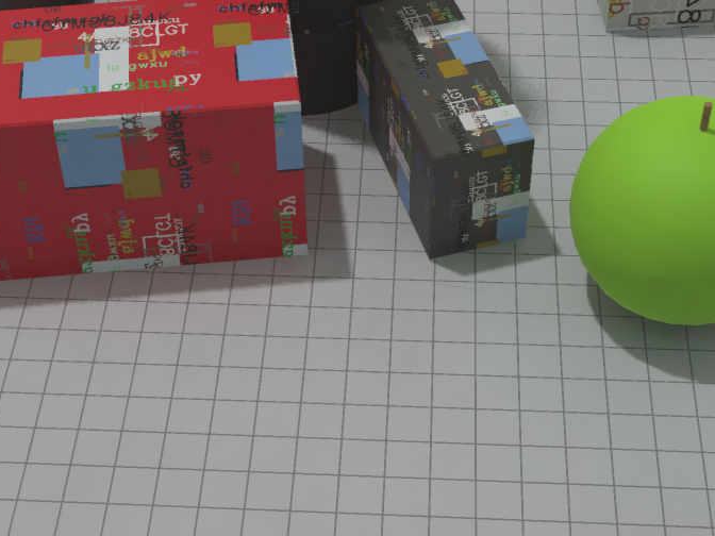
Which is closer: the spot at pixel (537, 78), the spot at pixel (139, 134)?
The spot at pixel (139, 134)

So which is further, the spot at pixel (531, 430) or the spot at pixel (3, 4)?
The spot at pixel (3, 4)

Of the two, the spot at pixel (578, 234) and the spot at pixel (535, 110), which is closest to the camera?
The spot at pixel (578, 234)

